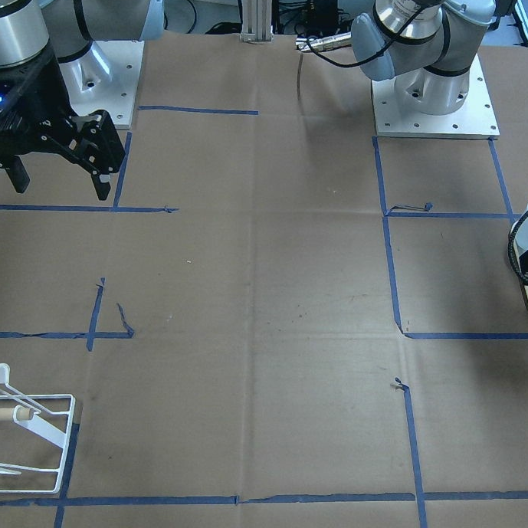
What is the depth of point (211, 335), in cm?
85.1
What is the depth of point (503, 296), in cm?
91.0
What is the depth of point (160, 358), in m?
0.830
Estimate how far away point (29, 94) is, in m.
0.469
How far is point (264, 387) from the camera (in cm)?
81.0
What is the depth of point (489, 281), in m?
0.926
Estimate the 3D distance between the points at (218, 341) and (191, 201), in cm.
28.0
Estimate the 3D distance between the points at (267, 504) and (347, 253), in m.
0.424
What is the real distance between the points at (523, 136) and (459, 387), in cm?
56.5
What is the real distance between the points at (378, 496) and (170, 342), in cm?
38.3
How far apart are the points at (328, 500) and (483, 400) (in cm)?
28.3
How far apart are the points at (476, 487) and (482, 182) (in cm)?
55.8
